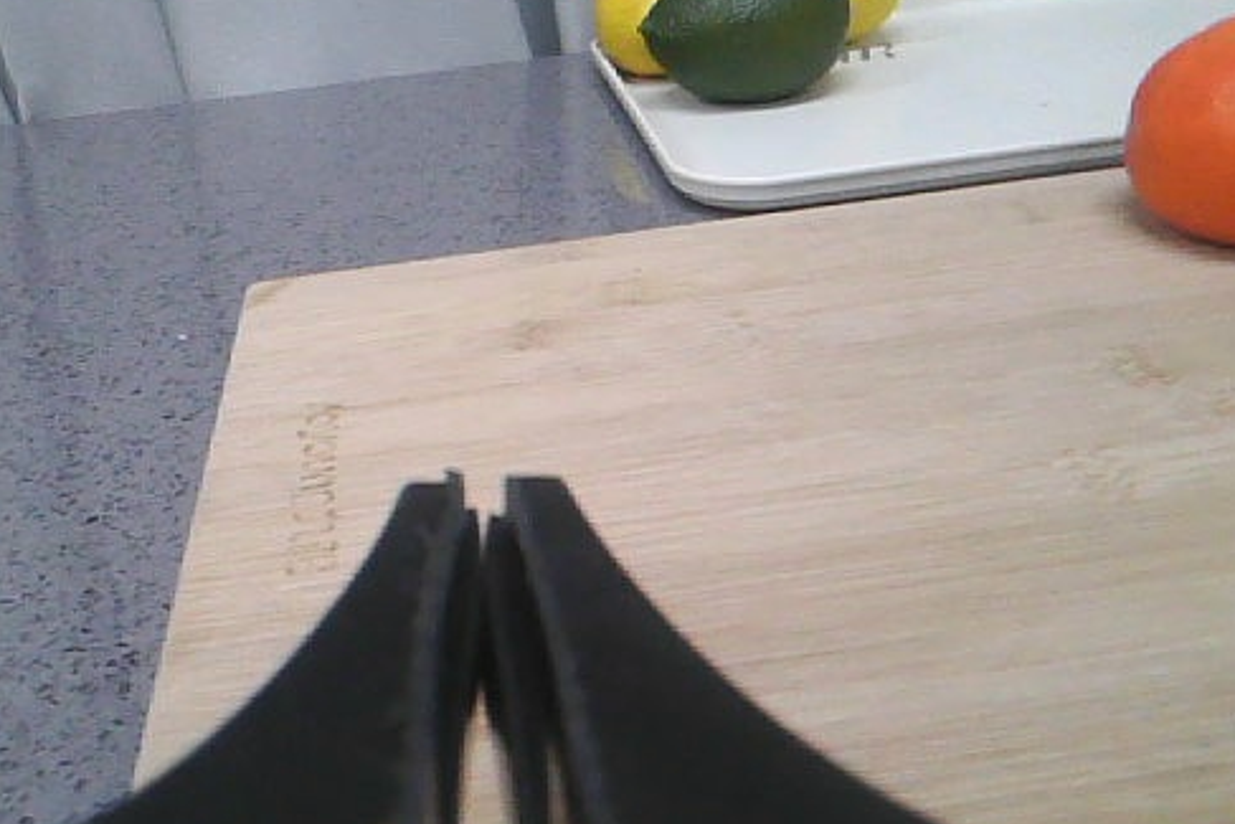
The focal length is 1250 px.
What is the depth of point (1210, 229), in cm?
32.4
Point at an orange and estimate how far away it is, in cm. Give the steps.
Location: (1208, 125)
Edge pixels: (1207, 29), (1207, 237)
Apparent size = 237 - 29 = 208 px
True size ~ 5.5 cm
Distance from the camera = focal length * true size / apparent size = 1250 * 5.5 / 208 = 33.1 cm
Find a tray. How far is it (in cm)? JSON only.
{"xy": [995, 79], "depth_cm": 52.9}
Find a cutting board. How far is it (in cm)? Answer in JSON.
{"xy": [939, 455], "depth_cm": 25.3}
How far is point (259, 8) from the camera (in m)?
0.65
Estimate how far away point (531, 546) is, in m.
0.10
